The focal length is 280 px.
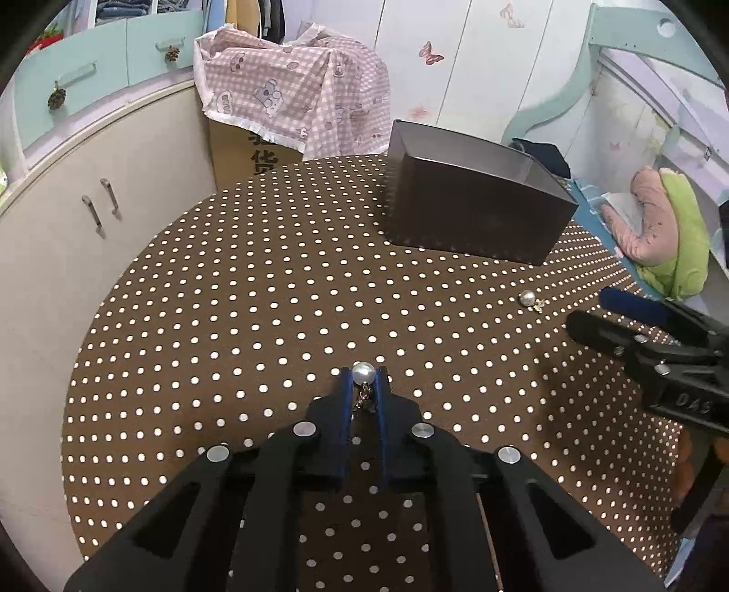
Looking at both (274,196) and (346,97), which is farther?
(346,97)

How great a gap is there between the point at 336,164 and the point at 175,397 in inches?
10.42

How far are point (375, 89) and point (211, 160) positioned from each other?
27.69 inches

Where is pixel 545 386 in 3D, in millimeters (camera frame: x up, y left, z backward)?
(-50, -109, -141)

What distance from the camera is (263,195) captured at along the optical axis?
222 millimetres

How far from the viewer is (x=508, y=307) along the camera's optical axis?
17.7cm

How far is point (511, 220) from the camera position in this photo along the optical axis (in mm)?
177

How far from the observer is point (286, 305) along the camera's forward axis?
154 mm

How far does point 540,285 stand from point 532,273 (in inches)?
0.56

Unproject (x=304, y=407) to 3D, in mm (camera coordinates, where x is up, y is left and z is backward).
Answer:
(-47, 28, -121)

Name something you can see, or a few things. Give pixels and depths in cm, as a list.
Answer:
- pink checked cloth (296, 96): 58.9 cm
- box (474, 214): 17.7 cm
- pearl earring (363, 372): 12.1 cm

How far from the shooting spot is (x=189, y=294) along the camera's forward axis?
0.149 meters

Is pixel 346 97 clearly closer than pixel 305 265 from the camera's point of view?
No

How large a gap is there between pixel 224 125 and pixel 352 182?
31.66 inches

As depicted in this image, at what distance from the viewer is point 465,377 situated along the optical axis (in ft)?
0.461

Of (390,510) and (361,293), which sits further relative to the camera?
(361,293)

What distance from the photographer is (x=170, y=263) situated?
162mm

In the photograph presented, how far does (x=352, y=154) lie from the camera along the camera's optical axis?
36.37 inches
